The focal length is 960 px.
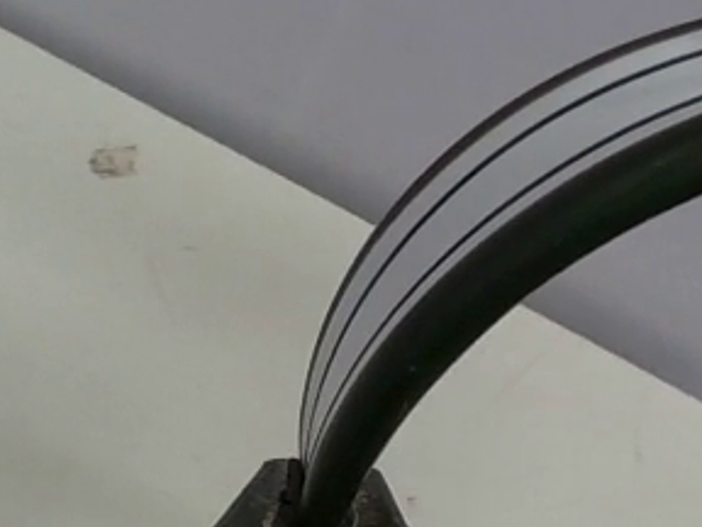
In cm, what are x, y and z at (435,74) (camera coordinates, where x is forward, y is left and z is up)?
(53.8, -4.6, 10.2)

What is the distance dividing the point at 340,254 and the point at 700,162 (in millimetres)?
520

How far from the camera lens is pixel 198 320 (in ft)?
1.816

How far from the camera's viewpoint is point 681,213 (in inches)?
21.90

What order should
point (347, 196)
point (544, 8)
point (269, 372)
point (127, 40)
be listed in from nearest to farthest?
point (544, 8)
point (269, 372)
point (127, 40)
point (347, 196)

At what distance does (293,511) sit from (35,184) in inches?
18.94

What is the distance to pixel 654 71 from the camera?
11.8 cm

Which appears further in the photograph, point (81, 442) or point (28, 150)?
point (28, 150)

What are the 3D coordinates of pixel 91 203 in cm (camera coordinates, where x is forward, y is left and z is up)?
(56.6, 15.1, 3.4)

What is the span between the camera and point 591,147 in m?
0.112

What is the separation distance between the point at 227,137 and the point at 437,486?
0.258m

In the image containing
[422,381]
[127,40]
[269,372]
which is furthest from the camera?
[127,40]

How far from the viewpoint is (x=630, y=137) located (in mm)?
109

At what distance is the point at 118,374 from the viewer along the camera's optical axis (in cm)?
51.8

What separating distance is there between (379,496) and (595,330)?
0.554 meters

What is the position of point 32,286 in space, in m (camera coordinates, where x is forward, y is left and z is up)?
(0.526, 0.173, -0.013)

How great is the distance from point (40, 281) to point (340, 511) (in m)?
0.451

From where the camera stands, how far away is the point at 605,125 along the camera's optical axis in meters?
0.114

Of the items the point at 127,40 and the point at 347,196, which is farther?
the point at 347,196

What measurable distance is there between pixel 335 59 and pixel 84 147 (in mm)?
160

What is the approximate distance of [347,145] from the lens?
0.600 m

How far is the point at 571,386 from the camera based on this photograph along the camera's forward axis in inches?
24.95
